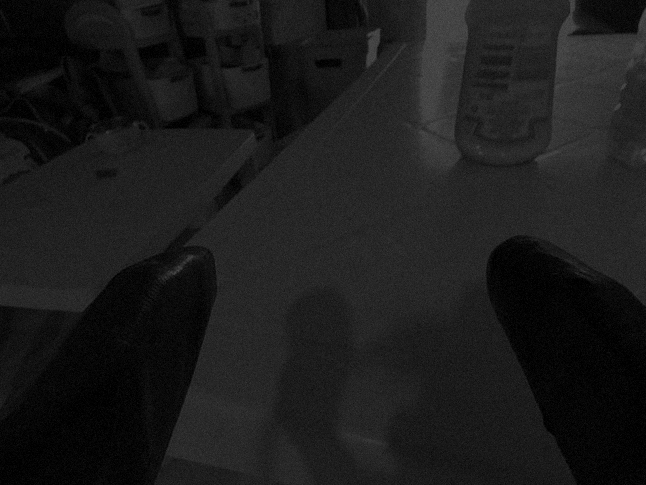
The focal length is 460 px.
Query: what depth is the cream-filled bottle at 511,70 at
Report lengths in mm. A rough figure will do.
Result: 268
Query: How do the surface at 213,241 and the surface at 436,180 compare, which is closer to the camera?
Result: surface at 213,241
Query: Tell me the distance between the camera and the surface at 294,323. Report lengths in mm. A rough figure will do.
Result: 188
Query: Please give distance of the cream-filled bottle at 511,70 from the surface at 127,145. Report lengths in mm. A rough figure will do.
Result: 1067
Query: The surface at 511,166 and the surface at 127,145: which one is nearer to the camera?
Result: surface at 511,166
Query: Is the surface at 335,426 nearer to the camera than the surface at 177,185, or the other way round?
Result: surface at 335,426
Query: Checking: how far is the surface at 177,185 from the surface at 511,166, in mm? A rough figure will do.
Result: 787
